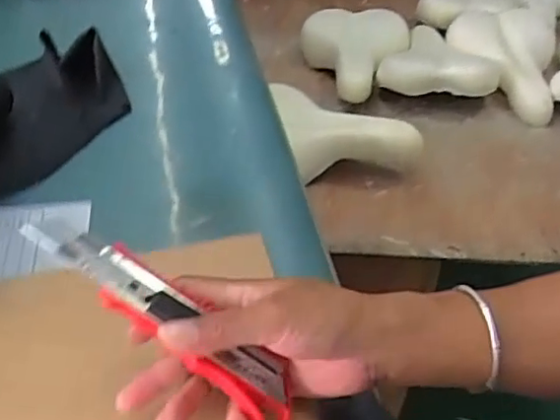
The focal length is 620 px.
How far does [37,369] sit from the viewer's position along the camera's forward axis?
1.260 feet

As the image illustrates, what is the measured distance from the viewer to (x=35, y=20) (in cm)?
82.9

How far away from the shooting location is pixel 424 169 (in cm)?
80.6

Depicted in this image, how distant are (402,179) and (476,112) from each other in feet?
0.752

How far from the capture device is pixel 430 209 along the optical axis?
30.37 inches

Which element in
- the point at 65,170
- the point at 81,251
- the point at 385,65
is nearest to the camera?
the point at 81,251

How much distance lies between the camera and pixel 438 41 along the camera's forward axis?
104.1 cm

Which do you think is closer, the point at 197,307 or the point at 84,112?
the point at 197,307

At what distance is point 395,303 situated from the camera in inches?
13.50

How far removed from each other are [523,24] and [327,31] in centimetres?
39.8

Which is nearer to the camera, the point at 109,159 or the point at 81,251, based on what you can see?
the point at 81,251

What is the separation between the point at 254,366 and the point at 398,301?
0.088 meters

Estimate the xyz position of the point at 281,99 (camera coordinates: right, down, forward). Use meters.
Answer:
(0.002, -0.146, 0.813)

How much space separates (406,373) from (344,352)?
0.131 ft

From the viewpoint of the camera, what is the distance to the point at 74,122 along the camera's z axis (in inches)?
23.69

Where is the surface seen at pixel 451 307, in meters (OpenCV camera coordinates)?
(0.098, 0.055, 0.346)

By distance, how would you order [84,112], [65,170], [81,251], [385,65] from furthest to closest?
1. [385,65]
2. [84,112]
3. [65,170]
4. [81,251]

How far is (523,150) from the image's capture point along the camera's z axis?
2.735 feet

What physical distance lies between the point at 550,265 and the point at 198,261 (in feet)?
1.415

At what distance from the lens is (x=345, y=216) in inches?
30.29

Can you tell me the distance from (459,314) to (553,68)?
33.47 inches

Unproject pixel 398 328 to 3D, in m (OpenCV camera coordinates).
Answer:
(0.065, 0.065, 0.333)

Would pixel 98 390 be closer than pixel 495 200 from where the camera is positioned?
Yes
